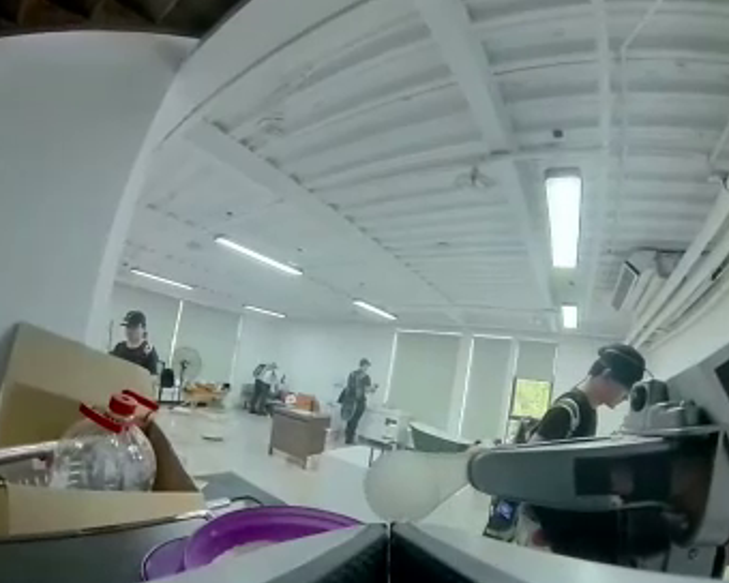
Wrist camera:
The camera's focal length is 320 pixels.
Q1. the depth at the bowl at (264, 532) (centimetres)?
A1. Its depth is about 24 centimetres.

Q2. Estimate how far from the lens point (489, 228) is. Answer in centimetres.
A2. Approximately 285 centimetres.

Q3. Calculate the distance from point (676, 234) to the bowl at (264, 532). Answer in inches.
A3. Straight line: 125 inches.

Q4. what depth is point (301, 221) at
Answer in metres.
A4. Roughly 3.37 metres from the viewpoint.

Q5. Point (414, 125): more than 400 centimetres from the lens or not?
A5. Nope.

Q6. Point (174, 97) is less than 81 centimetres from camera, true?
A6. Nope.

